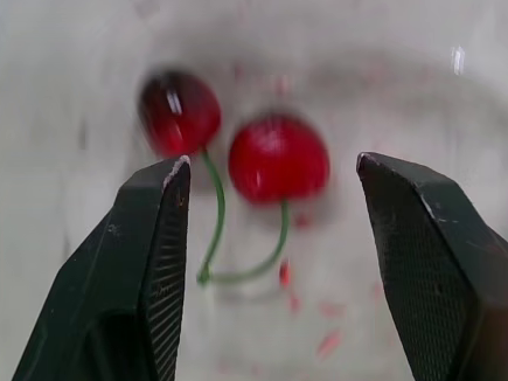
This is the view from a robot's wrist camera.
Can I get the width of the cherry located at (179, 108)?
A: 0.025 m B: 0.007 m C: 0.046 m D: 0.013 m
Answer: A
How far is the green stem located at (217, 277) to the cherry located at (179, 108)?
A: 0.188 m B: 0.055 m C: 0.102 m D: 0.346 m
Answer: B
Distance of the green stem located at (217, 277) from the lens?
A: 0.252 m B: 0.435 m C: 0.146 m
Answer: C
